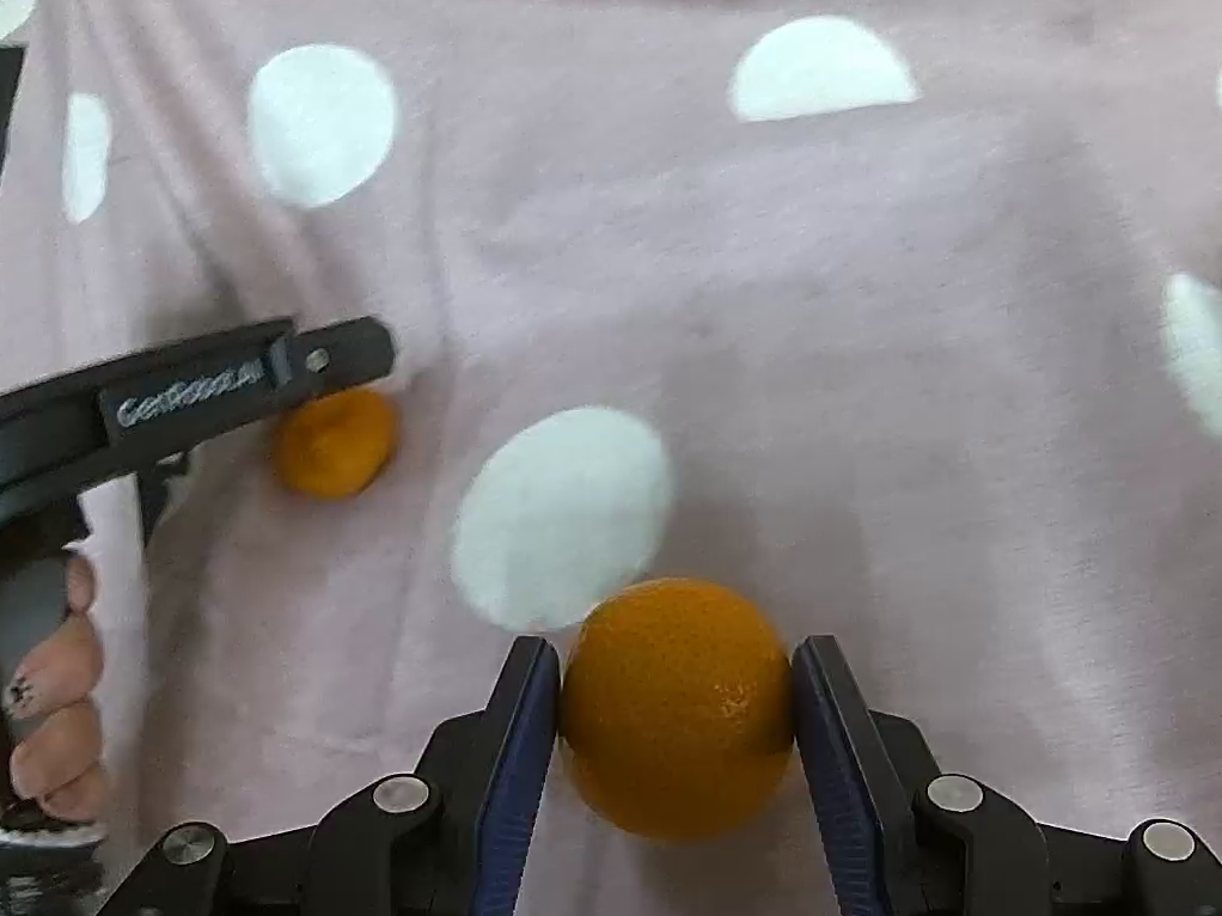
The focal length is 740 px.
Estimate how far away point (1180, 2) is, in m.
0.207
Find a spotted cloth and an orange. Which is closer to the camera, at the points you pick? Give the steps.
Spotted cloth: pixel (989, 323), depth: about 17.9 cm
Orange: pixel (677, 695), depth: about 10.4 cm
Compare the depths: 10.4 < 17.9
Closer: orange
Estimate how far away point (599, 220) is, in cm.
23.6
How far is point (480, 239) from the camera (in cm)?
24.5
